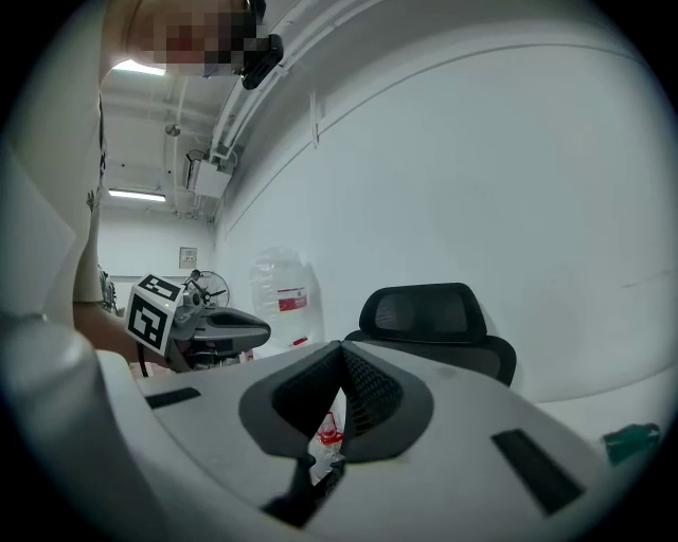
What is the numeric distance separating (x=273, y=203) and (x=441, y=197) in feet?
4.105

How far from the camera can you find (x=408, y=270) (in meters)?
0.544

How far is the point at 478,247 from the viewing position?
394 mm

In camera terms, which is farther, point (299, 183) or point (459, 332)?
point (299, 183)

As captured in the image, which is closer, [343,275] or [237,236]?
[343,275]

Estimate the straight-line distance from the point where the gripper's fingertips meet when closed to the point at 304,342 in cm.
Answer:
80.4

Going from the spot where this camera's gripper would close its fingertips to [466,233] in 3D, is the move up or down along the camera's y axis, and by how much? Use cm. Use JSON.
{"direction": "up", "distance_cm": 15.5}

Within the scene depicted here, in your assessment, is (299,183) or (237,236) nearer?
(299,183)

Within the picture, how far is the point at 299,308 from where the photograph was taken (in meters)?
0.787

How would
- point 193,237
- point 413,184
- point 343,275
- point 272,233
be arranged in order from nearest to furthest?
point 413,184 < point 343,275 < point 272,233 < point 193,237

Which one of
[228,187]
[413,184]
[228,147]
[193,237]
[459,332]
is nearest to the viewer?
[459,332]

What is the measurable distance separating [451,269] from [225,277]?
3320 millimetres

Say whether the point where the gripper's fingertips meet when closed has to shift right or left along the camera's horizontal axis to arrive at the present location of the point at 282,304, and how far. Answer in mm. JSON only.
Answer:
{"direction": "left", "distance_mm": 270}

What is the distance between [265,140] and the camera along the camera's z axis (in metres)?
1.601

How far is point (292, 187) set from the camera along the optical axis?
106.9 cm

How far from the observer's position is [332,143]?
81.3cm

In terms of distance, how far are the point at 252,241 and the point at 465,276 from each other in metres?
1.787

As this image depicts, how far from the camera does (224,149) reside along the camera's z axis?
55.80 inches

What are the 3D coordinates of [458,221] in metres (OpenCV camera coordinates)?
(0.374, -0.142, 0.433)

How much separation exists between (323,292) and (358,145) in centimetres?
78.3

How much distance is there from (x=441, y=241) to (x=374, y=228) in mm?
265

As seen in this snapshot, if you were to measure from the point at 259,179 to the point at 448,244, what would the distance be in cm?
192.9

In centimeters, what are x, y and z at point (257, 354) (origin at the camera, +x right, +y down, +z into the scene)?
(-45.3, 48.3, 75.4)

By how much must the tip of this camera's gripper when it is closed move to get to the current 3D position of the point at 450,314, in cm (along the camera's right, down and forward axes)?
(31.0, 8.2, 27.3)

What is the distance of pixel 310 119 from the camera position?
0.953 metres

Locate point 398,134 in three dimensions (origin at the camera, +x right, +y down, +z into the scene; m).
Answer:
(0.250, -0.566, 0.551)

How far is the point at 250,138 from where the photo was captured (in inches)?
71.58
